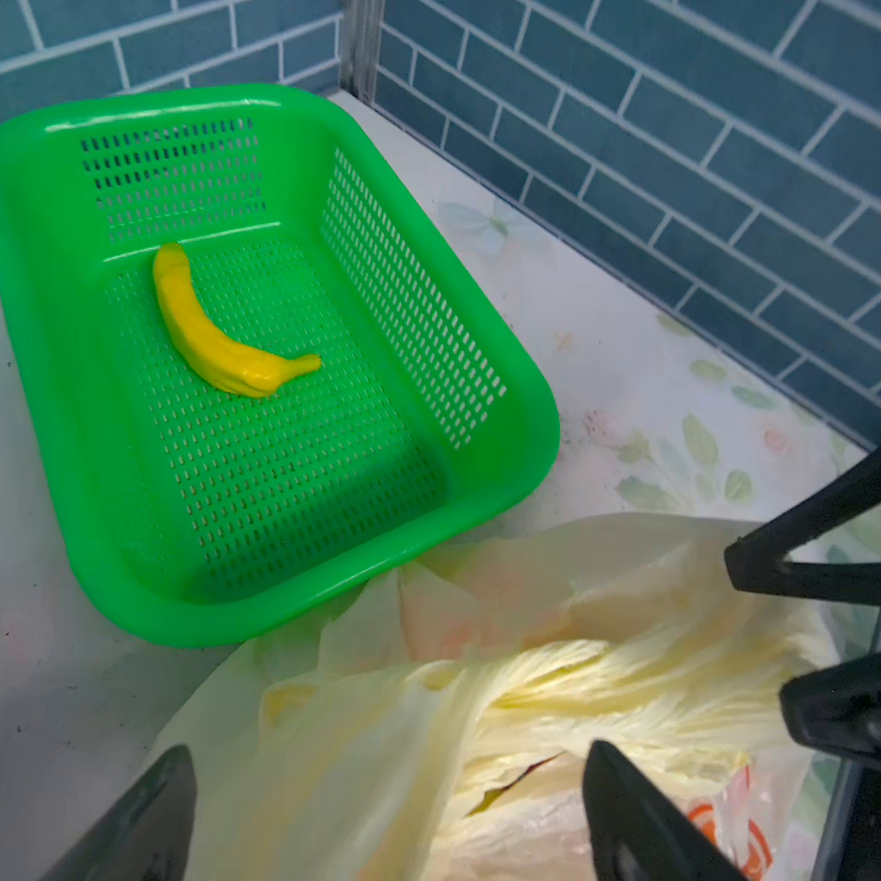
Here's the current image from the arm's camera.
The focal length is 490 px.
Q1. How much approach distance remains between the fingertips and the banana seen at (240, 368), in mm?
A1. Projected onto the approach axis, the distance from the fingertips to the banana comes to 286 mm.

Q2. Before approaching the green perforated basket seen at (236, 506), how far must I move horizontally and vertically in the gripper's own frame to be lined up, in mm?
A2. The alignment correction needed for the green perforated basket seen at (236, 506) in the gripper frame is 99 mm to the left and 78 mm down.

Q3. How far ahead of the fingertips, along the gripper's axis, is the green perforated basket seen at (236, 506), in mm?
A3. Measured along the approach axis, the fingertips are short of the green perforated basket by 234 mm.

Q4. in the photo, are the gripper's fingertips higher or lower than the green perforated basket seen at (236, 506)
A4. In the photo, the gripper's fingertips appear lower than the green perforated basket seen at (236, 506).

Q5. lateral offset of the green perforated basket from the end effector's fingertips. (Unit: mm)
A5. The left/right gap between the gripper fingers and the green perforated basket measures 99 mm to the left.

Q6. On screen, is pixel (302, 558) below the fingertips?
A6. No.

